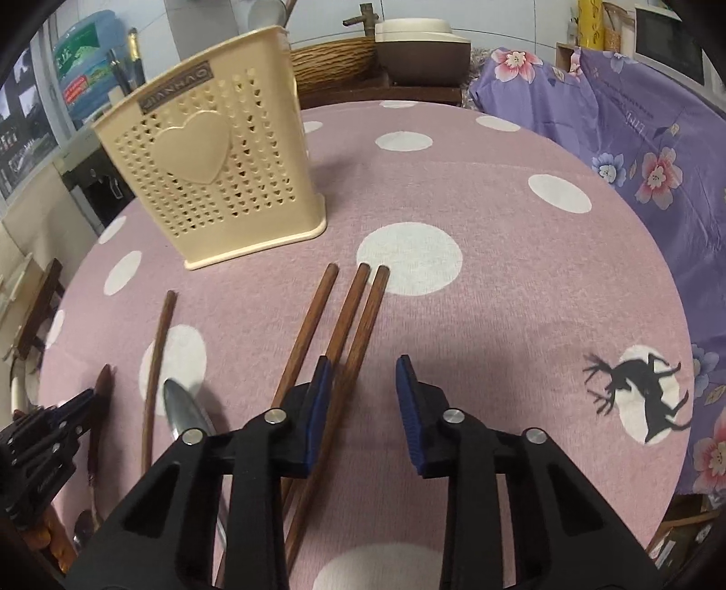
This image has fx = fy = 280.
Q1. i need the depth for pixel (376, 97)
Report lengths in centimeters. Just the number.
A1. 55.9

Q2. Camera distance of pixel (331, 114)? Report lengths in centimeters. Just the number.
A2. 42.3

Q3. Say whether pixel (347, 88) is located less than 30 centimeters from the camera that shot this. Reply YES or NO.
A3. NO

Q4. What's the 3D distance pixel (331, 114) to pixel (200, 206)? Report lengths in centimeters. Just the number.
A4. 36.5

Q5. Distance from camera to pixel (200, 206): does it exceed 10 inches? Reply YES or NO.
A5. NO

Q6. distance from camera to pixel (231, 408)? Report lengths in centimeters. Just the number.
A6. 13.3

